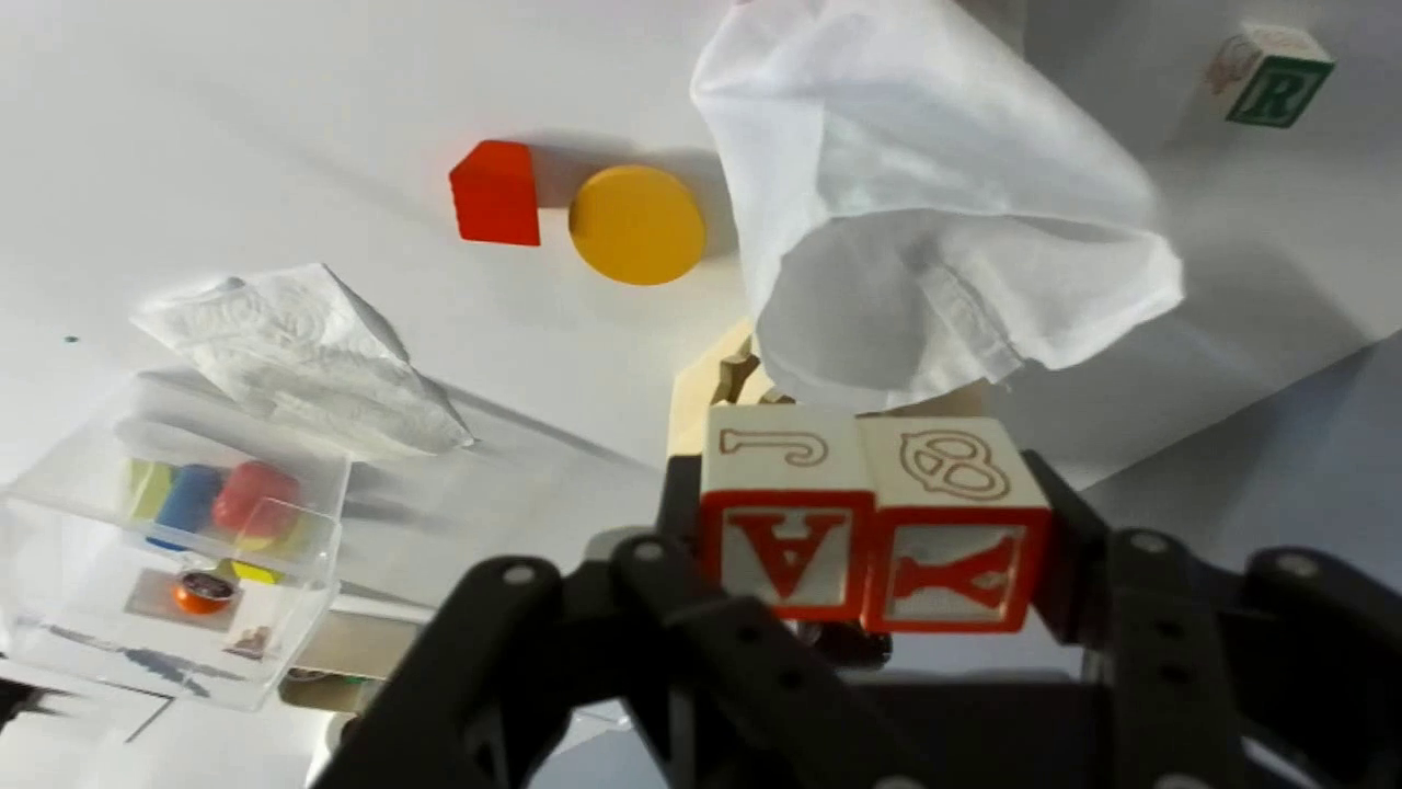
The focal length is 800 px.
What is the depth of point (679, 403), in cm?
50.6
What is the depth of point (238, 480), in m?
0.594
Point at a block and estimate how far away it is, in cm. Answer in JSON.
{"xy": [961, 522], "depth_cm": 13.9}
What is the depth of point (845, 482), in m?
0.139
